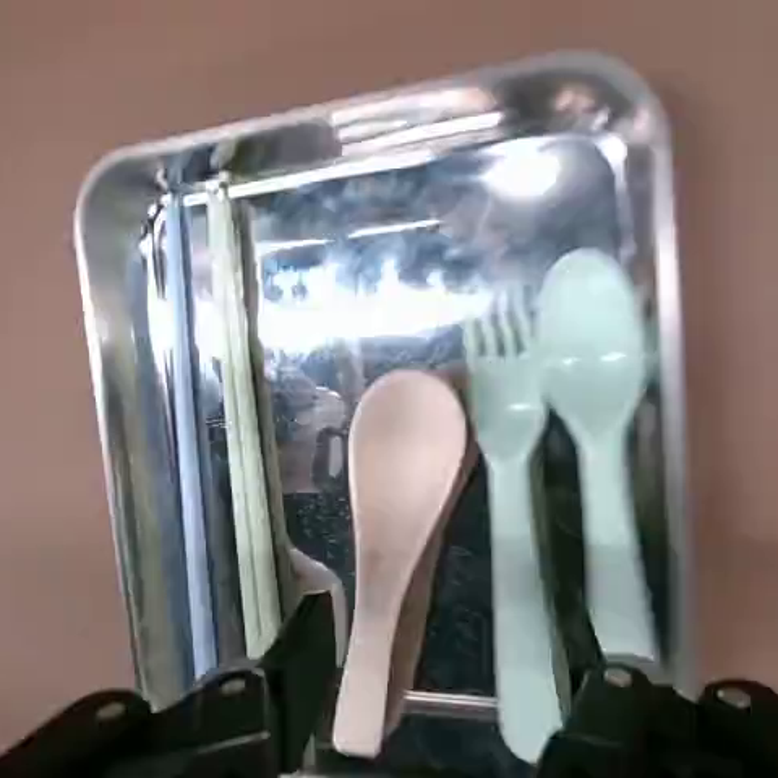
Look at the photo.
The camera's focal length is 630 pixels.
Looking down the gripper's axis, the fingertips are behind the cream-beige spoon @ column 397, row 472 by 4 centimetres.
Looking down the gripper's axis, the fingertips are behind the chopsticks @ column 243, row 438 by 9 centimetres.
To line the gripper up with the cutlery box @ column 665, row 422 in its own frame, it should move 6 centimetres to the right and 4 centimetres up.
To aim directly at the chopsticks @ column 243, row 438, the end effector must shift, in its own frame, up.
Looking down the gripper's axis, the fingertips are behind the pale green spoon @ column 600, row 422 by 4 centimetres.
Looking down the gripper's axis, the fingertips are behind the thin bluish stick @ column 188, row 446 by 9 centimetres.
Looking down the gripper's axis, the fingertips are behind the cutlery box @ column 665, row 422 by 4 centimetres.
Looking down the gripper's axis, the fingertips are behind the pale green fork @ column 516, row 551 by 5 centimetres.
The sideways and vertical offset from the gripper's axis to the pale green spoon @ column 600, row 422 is 5 centimetres to the right and 4 centimetres up.
